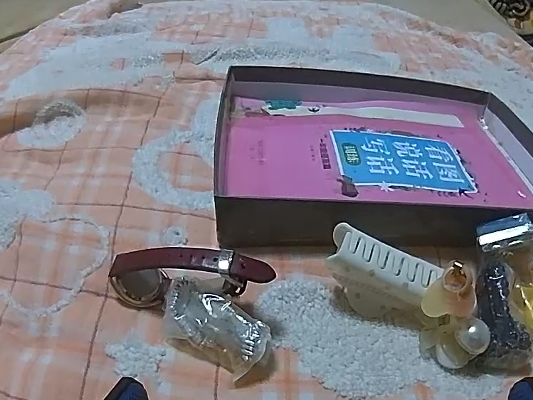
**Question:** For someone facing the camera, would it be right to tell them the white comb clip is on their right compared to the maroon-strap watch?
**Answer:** no

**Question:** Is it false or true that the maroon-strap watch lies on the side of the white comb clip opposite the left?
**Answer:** false

